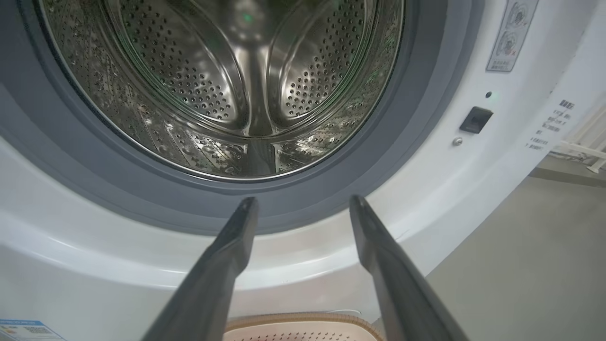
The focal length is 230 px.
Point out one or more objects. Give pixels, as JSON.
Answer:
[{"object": "bare steel drum", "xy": [246, 95]}]

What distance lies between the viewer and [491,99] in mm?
177

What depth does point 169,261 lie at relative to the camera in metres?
0.26

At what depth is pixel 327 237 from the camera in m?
0.27

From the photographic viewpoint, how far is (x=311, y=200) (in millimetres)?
258

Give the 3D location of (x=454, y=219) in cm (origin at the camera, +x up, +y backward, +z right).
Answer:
(-4.1, -24.7, 16.3)

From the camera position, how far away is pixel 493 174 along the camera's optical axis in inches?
8.19

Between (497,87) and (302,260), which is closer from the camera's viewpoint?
(497,87)

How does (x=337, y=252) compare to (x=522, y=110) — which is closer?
(x=522, y=110)

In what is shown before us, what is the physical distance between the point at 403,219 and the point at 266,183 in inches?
6.37

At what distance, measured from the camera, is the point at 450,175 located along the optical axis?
21.9 centimetres

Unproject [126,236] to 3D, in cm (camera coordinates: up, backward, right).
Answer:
(-5.8, -23.3, -18.5)

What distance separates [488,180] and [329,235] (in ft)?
0.55

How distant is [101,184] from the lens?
0.636ft

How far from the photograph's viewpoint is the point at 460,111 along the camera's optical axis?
0.19 meters

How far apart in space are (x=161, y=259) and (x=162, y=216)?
63 mm

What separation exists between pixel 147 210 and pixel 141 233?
3.4 cm

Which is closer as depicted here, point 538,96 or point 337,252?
point 538,96
